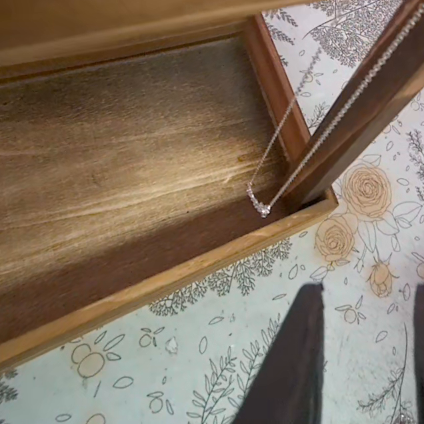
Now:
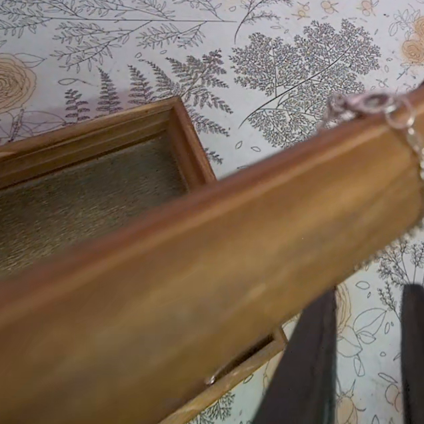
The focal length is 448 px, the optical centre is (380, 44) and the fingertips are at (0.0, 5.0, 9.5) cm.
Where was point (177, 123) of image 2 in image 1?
[254, 26]
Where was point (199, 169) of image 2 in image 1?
[271, 64]
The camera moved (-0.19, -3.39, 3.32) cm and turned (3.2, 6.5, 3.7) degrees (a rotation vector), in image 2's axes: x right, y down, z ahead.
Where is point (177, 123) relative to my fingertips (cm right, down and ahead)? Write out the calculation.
In image 1: (254, 26)
Lens distortion: small, but non-square pixels can throw off triangulation
Depth ~ 26.9 cm
Right of the camera ~ -12.2 cm
Down from the camera ~ 4.4 cm
Offset = (right, down, depth) - fingertips = (-12.2, 4.4, 26.9) - (0.0, 5.0, 9.5) = (-12.2, -0.6, 17.4) cm
Would closing now pinch that exact spot? no
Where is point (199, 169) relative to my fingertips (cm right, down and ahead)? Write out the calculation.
In image 1: (271, 64)
Lens distortion: small, but non-square pixels can throw off triangulation
Depth ~ 25.7 cm
Right of the camera ~ -10.4 cm
Down from the camera ~ 6.7 cm
Offset = (right, down, depth) - fingertips = (-10.4, 6.7, 25.7) - (0.0, 5.0, 9.5) = (-10.4, 1.7, 16.2) cm
Would closing now pinch that exact spot? no
